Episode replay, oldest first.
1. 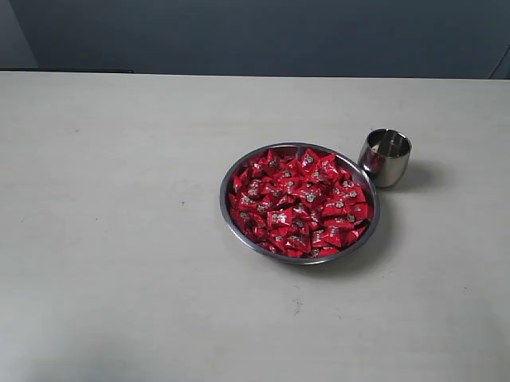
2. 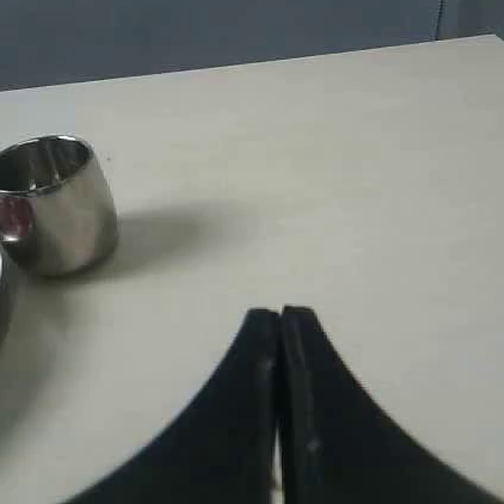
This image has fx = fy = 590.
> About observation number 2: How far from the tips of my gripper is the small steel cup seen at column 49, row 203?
276 mm
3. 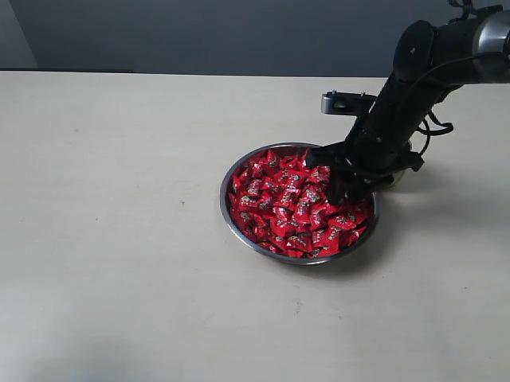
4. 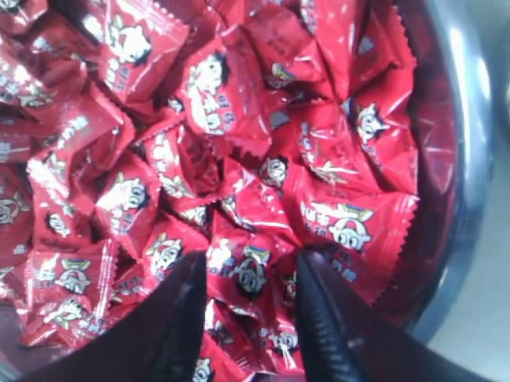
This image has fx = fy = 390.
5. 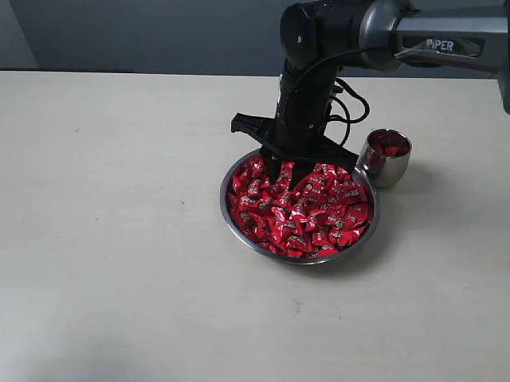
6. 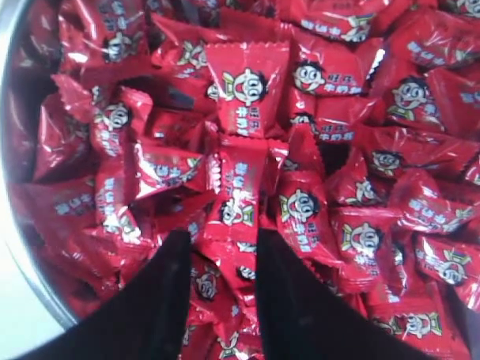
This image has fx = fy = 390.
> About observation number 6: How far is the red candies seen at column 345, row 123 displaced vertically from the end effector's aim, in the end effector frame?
up: 30 mm
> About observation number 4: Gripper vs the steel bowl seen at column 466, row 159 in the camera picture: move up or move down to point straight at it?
up
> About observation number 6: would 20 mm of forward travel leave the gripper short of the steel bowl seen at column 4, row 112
yep
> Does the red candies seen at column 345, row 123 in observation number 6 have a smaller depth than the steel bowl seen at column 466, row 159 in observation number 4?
nope
